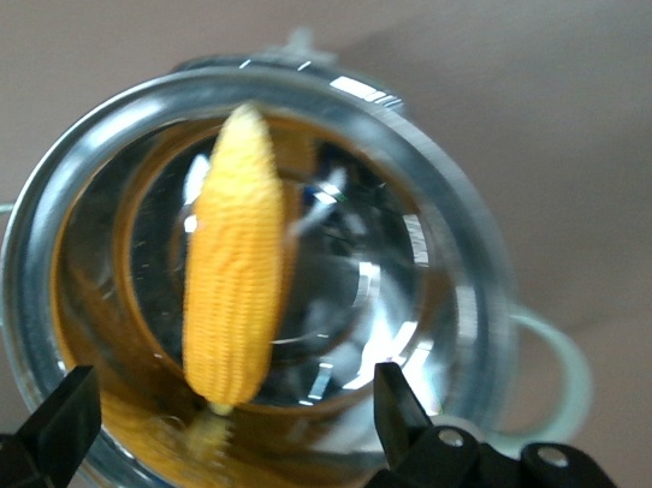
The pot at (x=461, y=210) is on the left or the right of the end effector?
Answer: Right
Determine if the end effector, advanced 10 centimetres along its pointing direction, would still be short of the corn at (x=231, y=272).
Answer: No
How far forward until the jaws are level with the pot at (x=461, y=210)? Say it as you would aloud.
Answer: Three centimetres
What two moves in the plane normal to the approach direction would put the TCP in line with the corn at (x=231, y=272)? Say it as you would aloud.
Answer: Left by one centimetre, up by two centimetres
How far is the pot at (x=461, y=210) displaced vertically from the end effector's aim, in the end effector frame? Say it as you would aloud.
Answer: Up by five centimetres
